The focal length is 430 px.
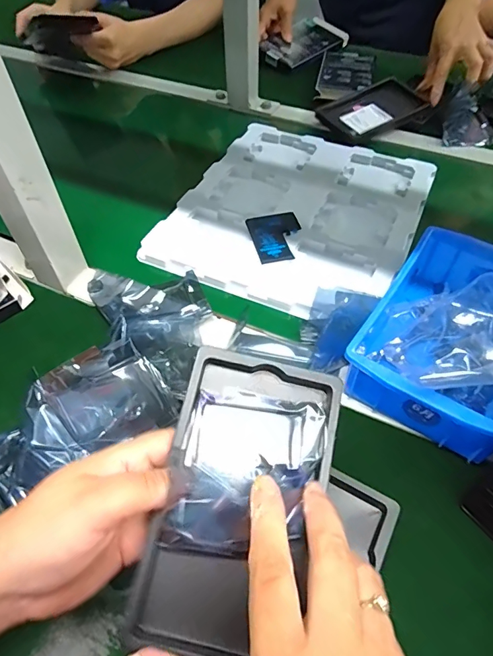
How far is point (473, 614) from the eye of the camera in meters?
0.286

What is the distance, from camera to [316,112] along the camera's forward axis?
683 millimetres

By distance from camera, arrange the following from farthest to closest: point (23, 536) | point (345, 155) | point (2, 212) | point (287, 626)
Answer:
1. point (345, 155)
2. point (2, 212)
3. point (23, 536)
4. point (287, 626)

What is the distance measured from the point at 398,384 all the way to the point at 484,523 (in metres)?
0.116

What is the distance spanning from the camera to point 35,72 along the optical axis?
2.723 ft

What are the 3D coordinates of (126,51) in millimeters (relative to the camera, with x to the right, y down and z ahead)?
(-219, -507, 786)

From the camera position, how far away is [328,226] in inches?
20.54

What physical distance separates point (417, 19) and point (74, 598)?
4.067ft

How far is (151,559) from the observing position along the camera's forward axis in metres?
0.227

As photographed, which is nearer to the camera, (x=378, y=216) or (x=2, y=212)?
(x=2, y=212)

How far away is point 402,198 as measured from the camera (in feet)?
1.810

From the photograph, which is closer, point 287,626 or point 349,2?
point 287,626

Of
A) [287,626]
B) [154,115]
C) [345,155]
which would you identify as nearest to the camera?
[287,626]

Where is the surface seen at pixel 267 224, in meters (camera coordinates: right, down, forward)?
(0.025, -0.122, 0.505)

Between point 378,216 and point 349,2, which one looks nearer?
point 378,216

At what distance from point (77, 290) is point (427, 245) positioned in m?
0.376

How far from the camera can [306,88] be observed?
29.01 inches

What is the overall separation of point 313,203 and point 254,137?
0.579 ft

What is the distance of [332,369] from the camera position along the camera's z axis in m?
0.393

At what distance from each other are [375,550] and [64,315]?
1.297 ft

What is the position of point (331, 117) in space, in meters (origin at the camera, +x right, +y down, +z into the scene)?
(0.134, -0.331, 0.676)

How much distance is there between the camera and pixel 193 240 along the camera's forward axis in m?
0.516

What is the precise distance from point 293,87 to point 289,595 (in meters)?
0.778
